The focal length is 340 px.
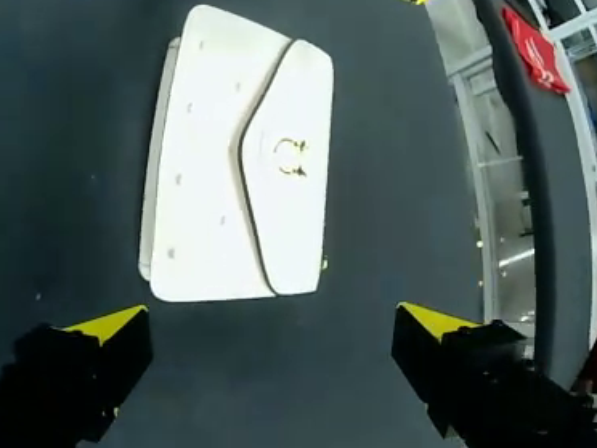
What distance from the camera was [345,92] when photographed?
0.367m

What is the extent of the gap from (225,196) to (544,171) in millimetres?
937

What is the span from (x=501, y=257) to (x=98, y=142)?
2.366 metres

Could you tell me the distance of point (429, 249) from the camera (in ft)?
1.359

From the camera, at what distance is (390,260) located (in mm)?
374

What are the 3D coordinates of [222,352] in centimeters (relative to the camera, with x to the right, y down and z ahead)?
(-6.1, 10.9, 26.6)

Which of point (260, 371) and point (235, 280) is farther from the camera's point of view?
point (260, 371)

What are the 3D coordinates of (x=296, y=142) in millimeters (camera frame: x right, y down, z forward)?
(-1, -58, 236)

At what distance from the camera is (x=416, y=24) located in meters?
0.480

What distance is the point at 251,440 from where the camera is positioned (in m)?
0.268

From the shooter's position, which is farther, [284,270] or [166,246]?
[284,270]

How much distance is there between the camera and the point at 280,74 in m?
0.224

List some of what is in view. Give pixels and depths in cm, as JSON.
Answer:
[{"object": "bag", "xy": [236, 158], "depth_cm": 21.5}]

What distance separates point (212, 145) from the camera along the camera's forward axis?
0.206 meters

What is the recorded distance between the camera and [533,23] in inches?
39.96

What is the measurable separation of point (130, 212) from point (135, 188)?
19 millimetres

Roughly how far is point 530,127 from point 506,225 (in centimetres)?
159.0

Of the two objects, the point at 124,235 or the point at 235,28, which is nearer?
the point at 235,28
